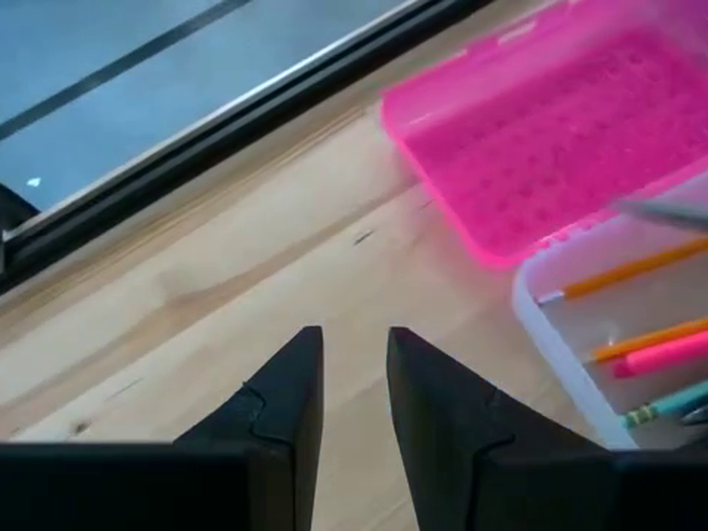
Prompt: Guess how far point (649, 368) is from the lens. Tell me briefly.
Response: Along the camera's viewing axis, point (649, 368) is 249 mm out.

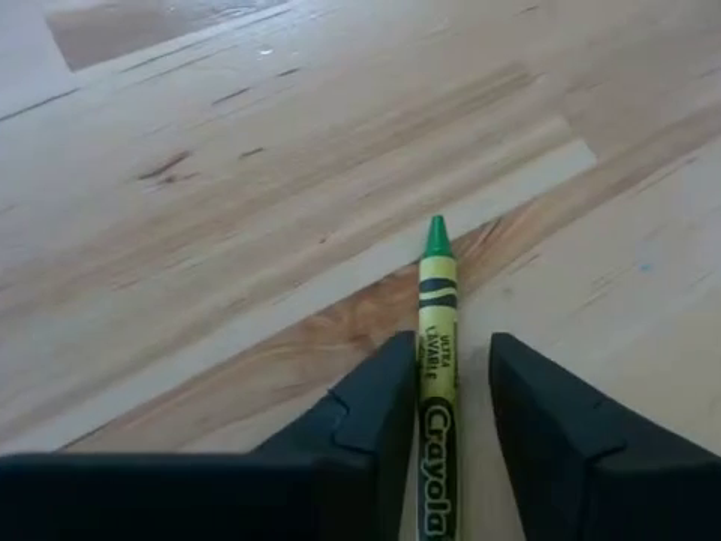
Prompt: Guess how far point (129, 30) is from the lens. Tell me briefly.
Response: Along the camera's viewing axis, point (129, 30) is 112 mm out.

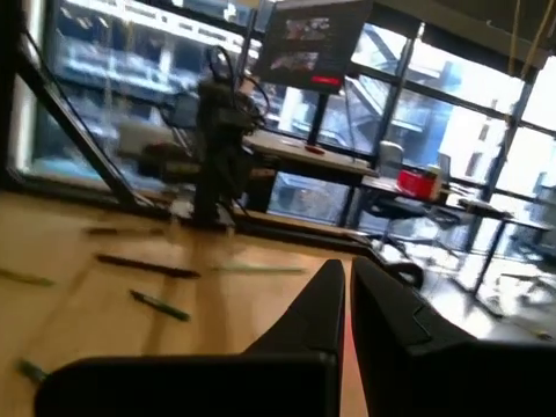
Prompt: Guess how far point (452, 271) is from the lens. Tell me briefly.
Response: Along the camera's viewing axis, point (452, 271) is 3521 mm out.

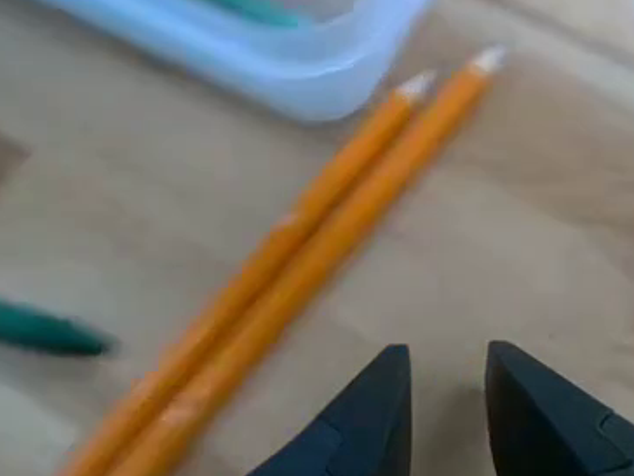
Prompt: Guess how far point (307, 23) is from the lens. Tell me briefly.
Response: Along the camera's viewing axis, point (307, 23) is 144 mm out.

